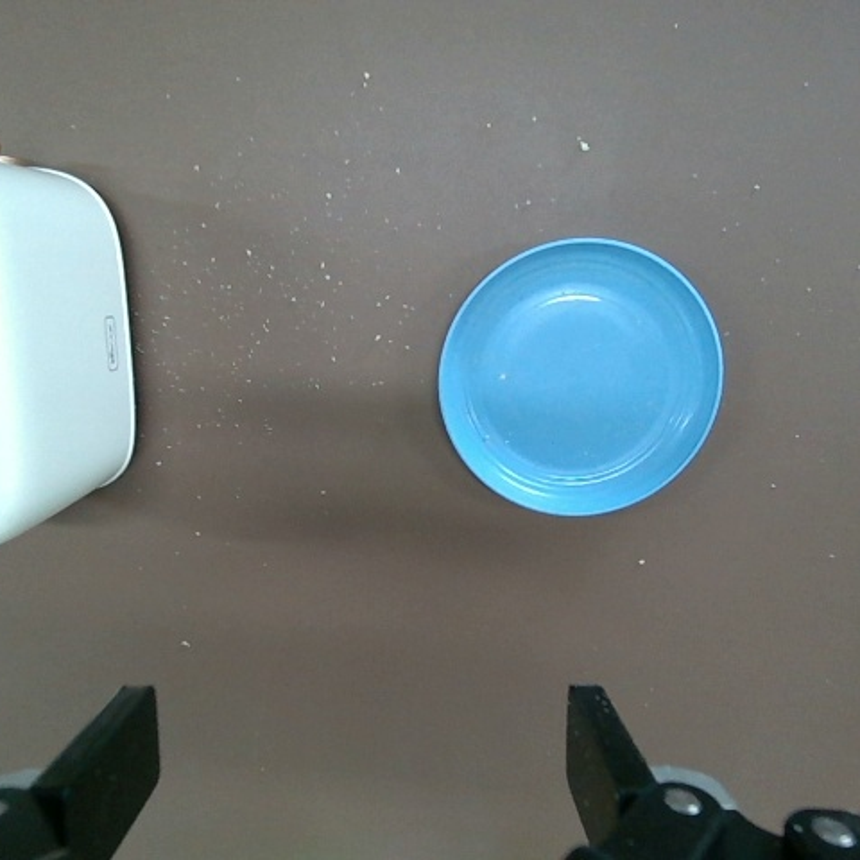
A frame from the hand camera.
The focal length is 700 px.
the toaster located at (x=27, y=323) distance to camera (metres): 0.38
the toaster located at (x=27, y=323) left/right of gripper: left
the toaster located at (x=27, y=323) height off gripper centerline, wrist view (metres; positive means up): 0.11
